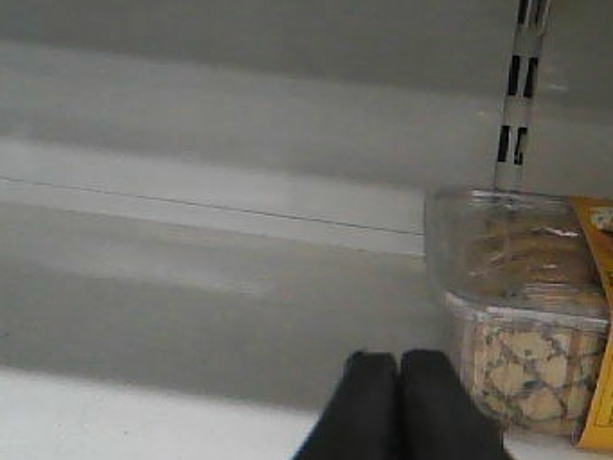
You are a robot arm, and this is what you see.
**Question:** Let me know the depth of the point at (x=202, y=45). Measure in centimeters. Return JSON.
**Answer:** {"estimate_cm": 62.3}

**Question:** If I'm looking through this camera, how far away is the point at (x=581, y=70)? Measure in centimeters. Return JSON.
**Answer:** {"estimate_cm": 56.8}

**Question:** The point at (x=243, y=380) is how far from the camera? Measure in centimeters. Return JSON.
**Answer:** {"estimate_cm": 50.8}

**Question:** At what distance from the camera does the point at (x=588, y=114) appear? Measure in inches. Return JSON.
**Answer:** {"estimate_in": 22.8}

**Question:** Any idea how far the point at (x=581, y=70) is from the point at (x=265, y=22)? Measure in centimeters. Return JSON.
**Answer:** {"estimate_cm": 21.6}

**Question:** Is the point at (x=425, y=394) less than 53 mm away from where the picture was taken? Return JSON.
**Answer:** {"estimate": false}

